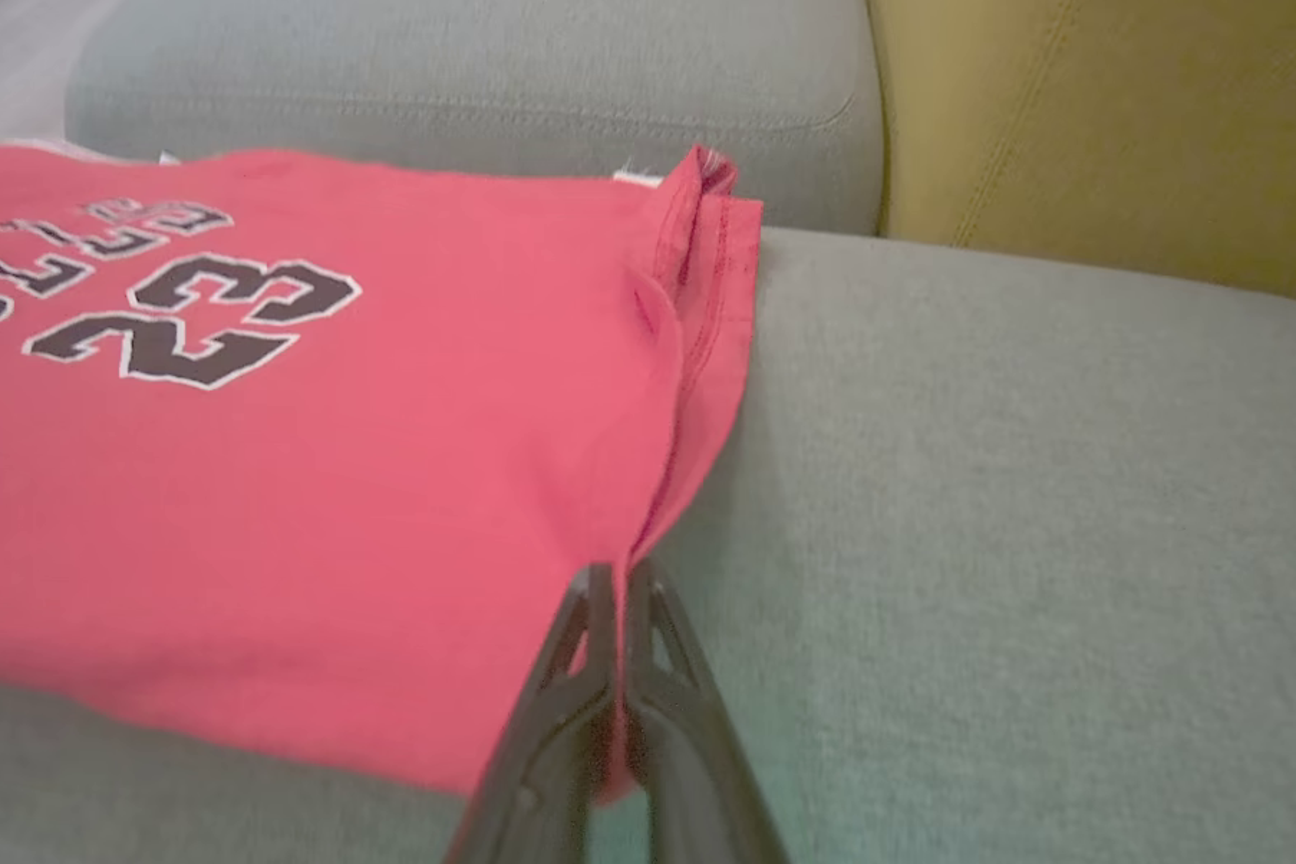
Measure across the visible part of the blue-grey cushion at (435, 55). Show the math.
Physical size ≈ 51.0 cm
Endpoints: (103, 25), (877, 95)
Size in the image = √((877 - 103)² + (95 - 25)²) = 777 px
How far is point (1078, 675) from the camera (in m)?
0.178
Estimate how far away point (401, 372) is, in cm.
21.1
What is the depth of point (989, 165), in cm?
36.6
